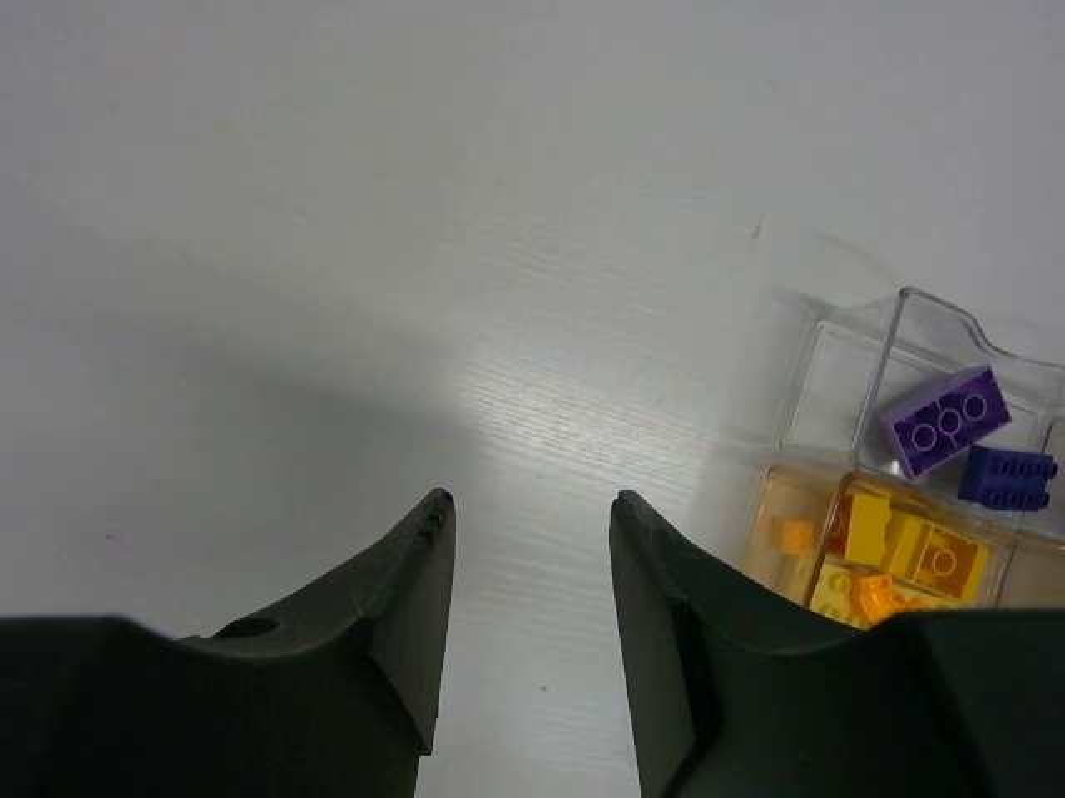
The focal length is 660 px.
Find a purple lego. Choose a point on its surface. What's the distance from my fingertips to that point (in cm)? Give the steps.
Where the fingertips would meet: pixel (531, 506), depth ~ 14.9 cm
Purple lego: pixel (956, 411), depth ~ 31.8 cm
Ahead = object depth - fingertip depth = 31.8 - 14.9 = 16.9 cm
Right of the fingertips ~ 20.5 cm
Down from the fingertips ~ -1.9 cm
Distance = sqrt(ahead**2 + right**2 + down**2) = sqrt(16.9**2 + 20.5**2 + (-1.9)**2) = 26.6 cm
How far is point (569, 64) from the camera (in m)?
0.305
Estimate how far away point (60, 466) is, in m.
0.270
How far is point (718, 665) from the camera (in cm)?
6.3
